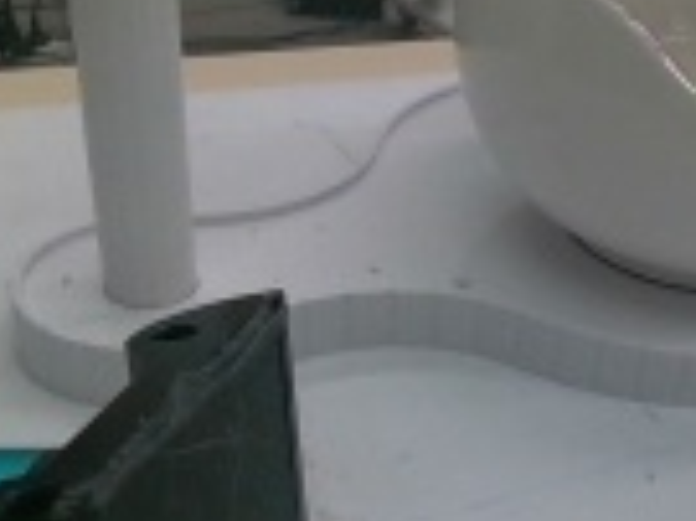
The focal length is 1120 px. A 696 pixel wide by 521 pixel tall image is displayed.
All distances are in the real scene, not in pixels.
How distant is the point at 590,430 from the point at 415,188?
95 mm

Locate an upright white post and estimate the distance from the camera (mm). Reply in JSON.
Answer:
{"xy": [116, 18], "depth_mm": 234}

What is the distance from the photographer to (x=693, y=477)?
23.6 centimetres

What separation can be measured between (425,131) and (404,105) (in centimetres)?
1.9

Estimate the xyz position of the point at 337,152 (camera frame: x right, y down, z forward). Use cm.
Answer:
(-0.1, -3.1, 34.3)

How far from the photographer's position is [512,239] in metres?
0.29

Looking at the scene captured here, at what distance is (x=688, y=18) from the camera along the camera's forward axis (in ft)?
1.07

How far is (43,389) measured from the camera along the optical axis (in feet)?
0.85

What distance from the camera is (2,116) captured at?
0.37 meters

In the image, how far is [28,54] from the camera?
6.329ft

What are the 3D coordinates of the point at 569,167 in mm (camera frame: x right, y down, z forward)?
(51, -21, 252)

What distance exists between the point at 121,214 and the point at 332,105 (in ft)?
0.46

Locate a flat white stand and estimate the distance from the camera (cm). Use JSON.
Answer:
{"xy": [667, 348], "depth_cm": 25.4}

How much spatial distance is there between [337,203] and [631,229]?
3.36 inches

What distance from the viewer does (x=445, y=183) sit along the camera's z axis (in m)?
0.32

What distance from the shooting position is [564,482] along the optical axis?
23.5 cm
